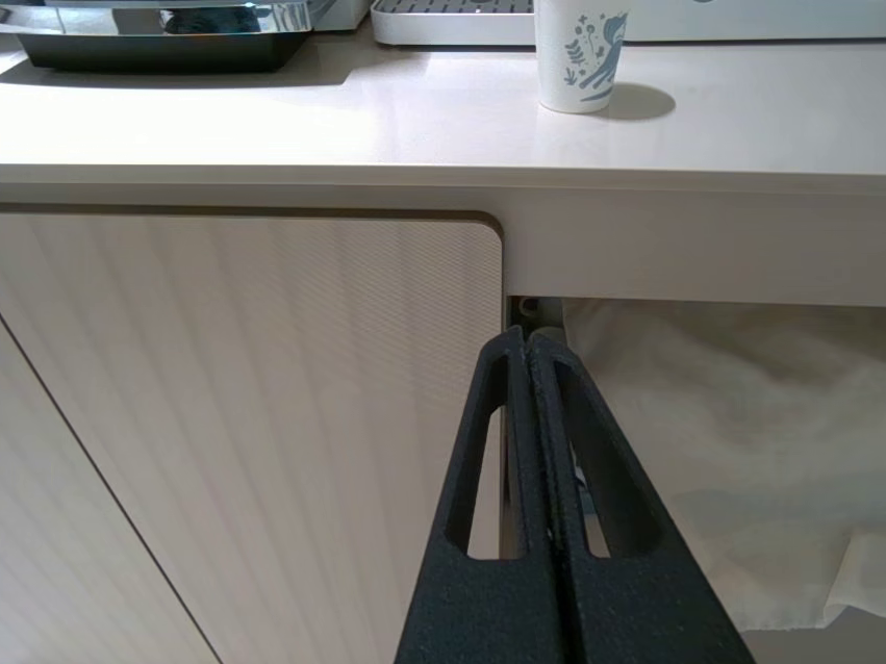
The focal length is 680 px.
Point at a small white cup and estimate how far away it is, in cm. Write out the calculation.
Location: (576, 58)
Edge pixels: (537, 56), (618, 56)
Size in the image = 618 - 537 = 81 px
Actual size ≈ 5.5 cm
Depth = focal length * actual size / size in the image = 680 * 5.5 / 81 = 46.2 cm
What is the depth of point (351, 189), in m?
0.449
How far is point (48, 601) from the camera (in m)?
0.891
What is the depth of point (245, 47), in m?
0.536
